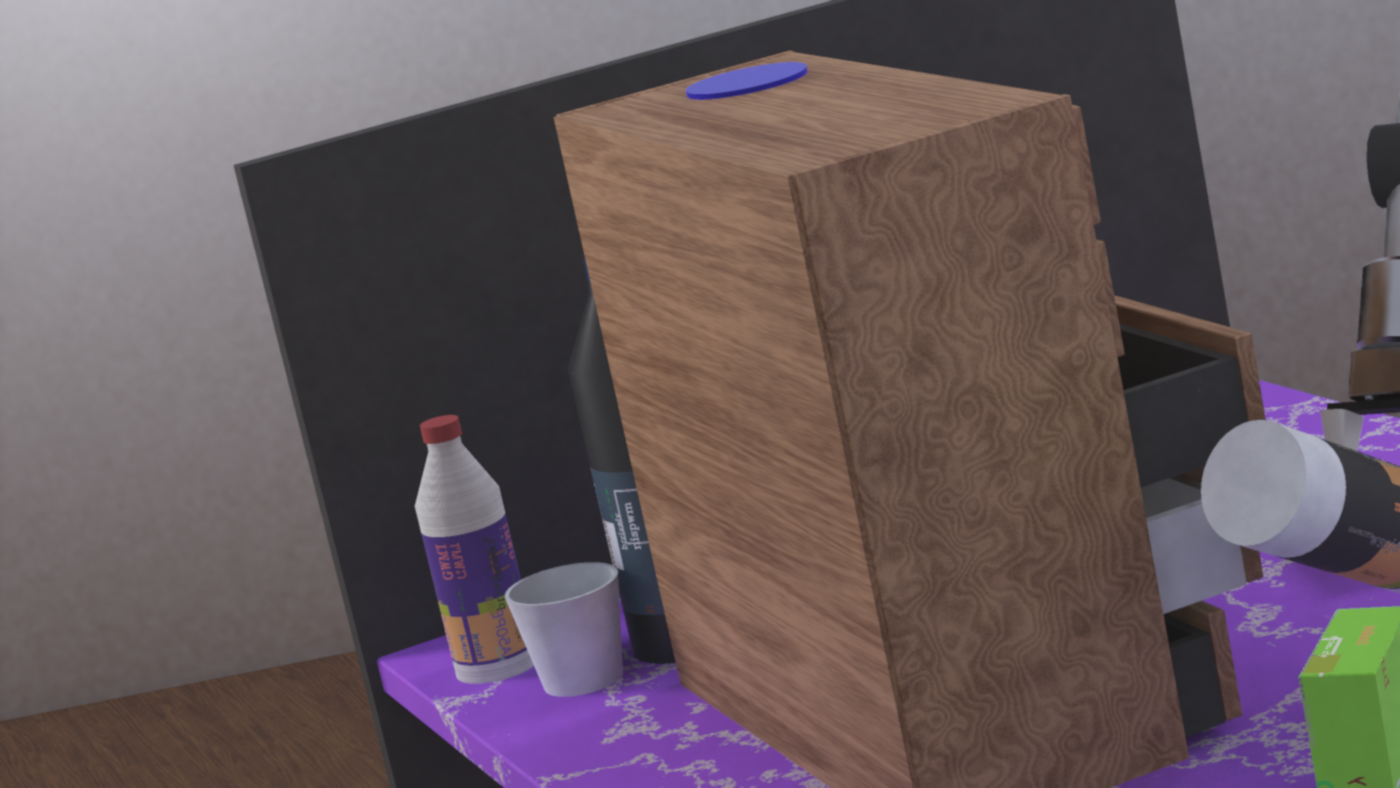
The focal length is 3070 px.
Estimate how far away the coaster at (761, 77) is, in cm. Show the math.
Actual size ~ 8.5 cm
Opposite edges: (686, 93), (806, 69)
Apparent size = sqrt((806 - 686)**2 + (93 - 69)**2) = 122 px
Distance = focal length * actual size / apparent size = 3070 * 8.5 / 122 = 213.9 cm
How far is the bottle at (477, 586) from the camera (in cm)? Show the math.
Actual size ~ 21.0 cm
Opposite edges: (437, 417), (500, 679)
Apparent size = sqrt((500 - 437)**2 + (679 - 417)**2) = 269 px
Distance = focal length * actual size / apparent size = 3070 * 21.0 / 269 = 239.7 cm
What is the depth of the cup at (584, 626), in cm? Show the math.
Actual size ~ 7.2 cm
Opposite edges: (523, 639), (619, 620)
Apparent size = sqrt((619 - 523)**2 + (639 - 620)**2) = 98 px
Distance = focal length * actual size / apparent size = 3070 * 7.2 / 98 = 225.6 cm
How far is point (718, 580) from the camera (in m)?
2.13
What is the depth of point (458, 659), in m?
2.38
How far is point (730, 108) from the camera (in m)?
2.05
